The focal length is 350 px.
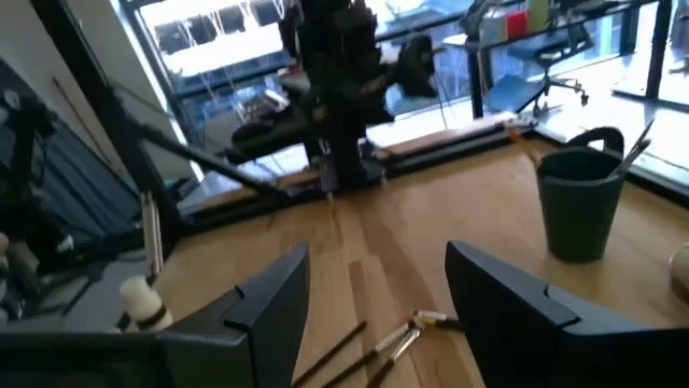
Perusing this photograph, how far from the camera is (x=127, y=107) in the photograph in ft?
1.90

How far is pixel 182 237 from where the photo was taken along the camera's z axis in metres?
0.68

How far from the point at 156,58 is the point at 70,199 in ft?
5.04

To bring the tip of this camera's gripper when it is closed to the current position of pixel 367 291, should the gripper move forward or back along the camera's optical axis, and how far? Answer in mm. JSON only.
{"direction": "forward", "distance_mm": 314}

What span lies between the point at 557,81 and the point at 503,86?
464mm

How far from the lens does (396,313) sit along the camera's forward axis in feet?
1.25

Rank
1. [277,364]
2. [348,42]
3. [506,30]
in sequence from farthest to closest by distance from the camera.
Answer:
[506,30], [348,42], [277,364]

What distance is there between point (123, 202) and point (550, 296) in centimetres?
351.0

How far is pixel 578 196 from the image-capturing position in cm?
33.1

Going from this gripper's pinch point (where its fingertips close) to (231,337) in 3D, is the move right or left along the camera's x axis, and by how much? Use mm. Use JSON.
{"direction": "left", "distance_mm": 29}

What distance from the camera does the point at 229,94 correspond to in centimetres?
346.7

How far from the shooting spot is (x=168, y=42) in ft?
10.58

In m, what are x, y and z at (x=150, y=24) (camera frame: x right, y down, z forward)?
(-1.841, -1.545, 3.146)

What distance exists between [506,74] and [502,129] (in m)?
3.23

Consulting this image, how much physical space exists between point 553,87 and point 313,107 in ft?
11.67

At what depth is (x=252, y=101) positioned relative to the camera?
1.32 m

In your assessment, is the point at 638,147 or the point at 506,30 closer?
the point at 638,147

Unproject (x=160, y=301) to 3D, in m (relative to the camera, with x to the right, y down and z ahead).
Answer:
(-0.221, 0.124, 0.400)

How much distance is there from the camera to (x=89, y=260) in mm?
685

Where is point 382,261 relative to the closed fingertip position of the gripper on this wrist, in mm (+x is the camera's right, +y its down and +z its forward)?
(31, 71, 357)

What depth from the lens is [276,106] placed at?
1.11 m

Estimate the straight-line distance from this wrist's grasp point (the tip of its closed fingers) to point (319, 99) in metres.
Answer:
0.32

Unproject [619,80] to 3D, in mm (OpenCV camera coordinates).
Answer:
(2431, -1031, 3135)

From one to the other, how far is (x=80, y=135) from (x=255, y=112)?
2.96 m

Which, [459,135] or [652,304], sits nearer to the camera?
[652,304]

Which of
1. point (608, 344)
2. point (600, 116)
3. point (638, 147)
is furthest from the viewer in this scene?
point (600, 116)
